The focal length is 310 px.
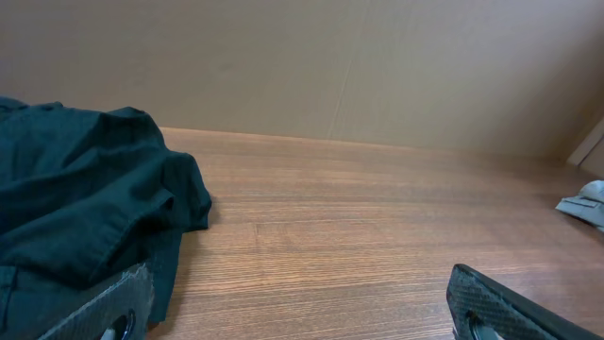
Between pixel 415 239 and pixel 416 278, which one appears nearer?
pixel 416 278

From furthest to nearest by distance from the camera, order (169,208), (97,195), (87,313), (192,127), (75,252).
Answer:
(192,127), (169,208), (97,195), (75,252), (87,313)

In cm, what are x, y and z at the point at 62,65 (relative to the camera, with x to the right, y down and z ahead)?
(-38.4, -16.8, 48.5)

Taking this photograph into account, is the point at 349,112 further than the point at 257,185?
Yes

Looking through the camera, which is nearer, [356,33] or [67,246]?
[67,246]

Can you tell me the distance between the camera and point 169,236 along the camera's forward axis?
0.286m

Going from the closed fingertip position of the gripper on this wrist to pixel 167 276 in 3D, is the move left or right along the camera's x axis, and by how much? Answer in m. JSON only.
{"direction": "left", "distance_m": 0.114}

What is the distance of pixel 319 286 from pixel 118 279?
26.5cm

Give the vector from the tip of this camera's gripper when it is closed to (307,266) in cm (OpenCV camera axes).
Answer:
(0.6, 7.3, 24.5)

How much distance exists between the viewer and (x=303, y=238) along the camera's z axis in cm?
38.0

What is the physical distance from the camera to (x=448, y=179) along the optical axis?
2.013 ft

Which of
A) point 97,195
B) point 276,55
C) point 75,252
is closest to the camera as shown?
point 75,252

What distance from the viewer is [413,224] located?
1.481 ft

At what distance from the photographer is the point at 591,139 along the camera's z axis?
0.859 meters

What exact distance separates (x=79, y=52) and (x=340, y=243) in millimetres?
497

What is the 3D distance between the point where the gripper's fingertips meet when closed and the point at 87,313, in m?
0.055

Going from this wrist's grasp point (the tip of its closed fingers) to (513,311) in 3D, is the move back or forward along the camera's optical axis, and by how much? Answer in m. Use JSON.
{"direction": "back", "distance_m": 0.029}

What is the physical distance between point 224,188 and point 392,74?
412 mm

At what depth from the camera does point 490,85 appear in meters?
0.693

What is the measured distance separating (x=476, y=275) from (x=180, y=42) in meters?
0.547

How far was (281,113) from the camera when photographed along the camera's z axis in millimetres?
616

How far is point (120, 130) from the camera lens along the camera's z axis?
32.8 cm

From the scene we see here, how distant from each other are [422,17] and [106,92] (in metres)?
0.585

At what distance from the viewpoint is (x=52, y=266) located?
22.1cm

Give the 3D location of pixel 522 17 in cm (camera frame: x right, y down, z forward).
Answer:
(44.9, -31.3, 61.9)

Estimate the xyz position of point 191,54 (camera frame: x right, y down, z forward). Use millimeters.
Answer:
(-190, -198, 520)

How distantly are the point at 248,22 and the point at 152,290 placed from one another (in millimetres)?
506
